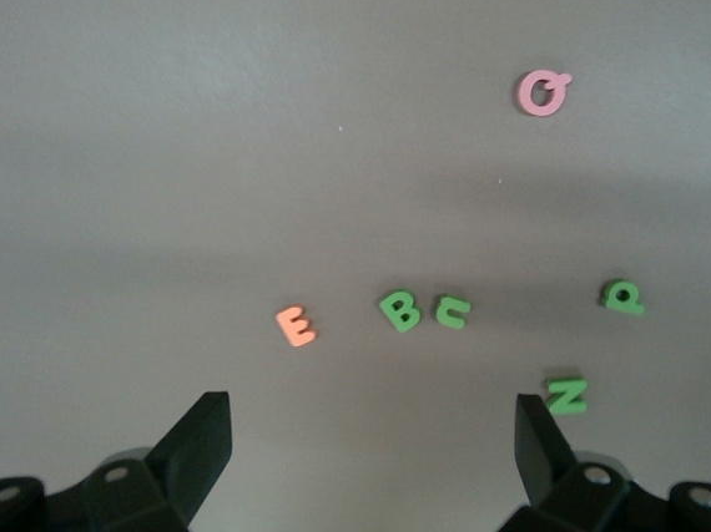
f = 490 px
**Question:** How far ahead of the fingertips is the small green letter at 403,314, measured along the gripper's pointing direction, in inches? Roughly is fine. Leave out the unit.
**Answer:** 9

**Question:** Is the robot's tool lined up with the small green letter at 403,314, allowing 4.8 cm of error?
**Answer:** Yes

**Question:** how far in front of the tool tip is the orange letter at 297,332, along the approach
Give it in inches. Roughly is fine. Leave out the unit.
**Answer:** 9

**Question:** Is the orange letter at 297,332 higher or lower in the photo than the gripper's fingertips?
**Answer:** Higher

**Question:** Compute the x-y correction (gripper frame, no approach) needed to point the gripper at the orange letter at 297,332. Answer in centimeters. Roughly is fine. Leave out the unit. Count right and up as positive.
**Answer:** [-8, -3]

